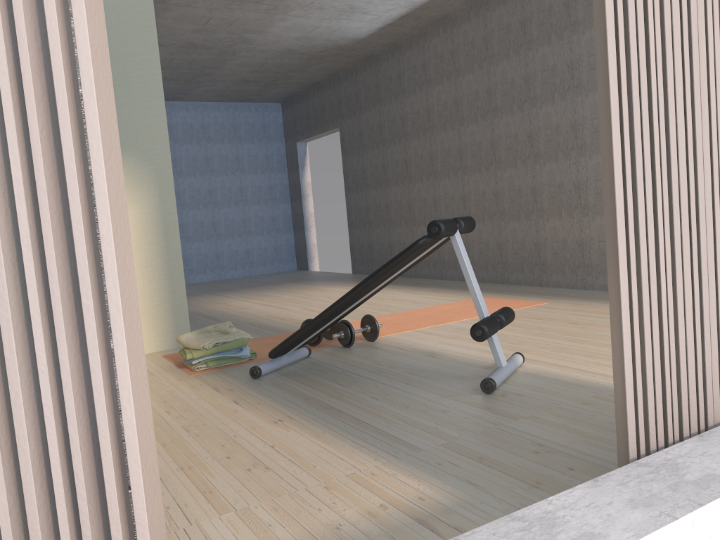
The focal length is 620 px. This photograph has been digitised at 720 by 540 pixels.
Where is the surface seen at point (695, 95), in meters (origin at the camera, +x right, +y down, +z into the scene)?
(0.72, -0.38, 1.34)

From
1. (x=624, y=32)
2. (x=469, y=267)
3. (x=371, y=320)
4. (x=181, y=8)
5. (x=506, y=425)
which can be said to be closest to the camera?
(x=624, y=32)

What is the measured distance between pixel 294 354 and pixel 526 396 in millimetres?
1426

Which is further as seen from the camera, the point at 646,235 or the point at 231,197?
the point at 231,197

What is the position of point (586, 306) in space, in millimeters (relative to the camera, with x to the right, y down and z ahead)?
(1652, 264, 4542)

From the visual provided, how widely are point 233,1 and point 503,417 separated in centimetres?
458

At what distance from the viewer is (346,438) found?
2253 mm

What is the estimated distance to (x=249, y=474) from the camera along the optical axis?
78.7 inches

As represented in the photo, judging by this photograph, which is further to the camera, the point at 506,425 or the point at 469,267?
the point at 469,267

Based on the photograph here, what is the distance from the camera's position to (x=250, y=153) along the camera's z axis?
10.0 metres

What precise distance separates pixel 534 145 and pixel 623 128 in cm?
461

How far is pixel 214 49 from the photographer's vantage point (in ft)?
22.6

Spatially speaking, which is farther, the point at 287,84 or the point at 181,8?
the point at 287,84

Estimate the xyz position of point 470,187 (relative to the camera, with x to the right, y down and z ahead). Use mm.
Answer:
(1147, -855, 6456)

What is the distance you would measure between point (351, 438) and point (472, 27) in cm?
505

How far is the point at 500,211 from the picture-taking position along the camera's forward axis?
20.1 ft

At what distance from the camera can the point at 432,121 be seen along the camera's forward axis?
6.87 metres

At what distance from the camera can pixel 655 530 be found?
0.98 meters

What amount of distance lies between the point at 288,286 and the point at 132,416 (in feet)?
23.3

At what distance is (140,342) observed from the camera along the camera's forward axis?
0.82 metres

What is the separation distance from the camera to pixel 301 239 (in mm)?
10186

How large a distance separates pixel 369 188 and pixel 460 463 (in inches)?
254

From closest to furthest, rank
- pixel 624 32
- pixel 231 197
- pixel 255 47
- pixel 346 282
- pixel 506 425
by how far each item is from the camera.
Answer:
pixel 624 32
pixel 506 425
pixel 255 47
pixel 346 282
pixel 231 197
